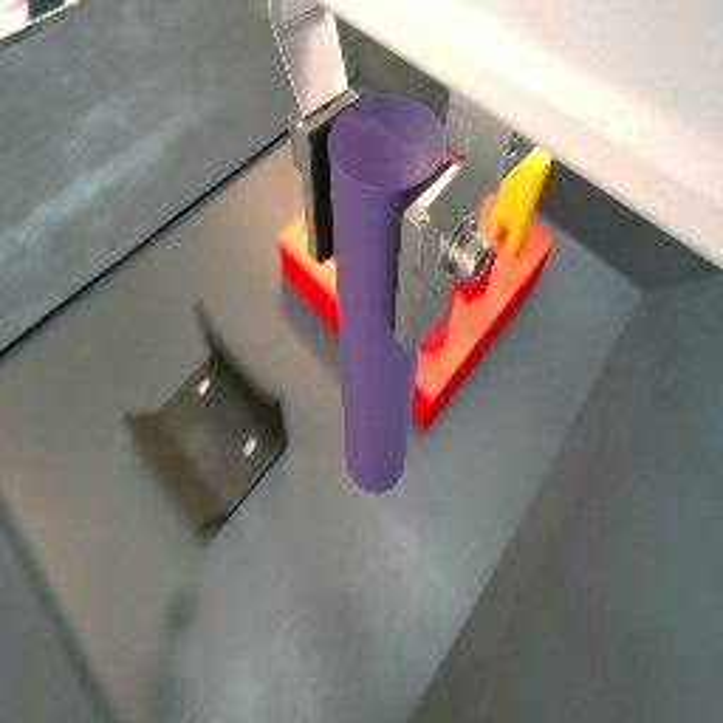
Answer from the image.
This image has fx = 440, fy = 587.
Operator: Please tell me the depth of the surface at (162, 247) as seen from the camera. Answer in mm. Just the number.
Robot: 561
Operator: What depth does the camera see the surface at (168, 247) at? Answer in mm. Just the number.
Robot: 561
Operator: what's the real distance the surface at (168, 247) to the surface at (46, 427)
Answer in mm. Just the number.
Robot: 210
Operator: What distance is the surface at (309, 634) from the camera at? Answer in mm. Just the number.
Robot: 381
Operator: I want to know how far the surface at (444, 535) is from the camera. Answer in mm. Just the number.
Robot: 419
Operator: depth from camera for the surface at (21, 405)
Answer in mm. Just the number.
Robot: 465
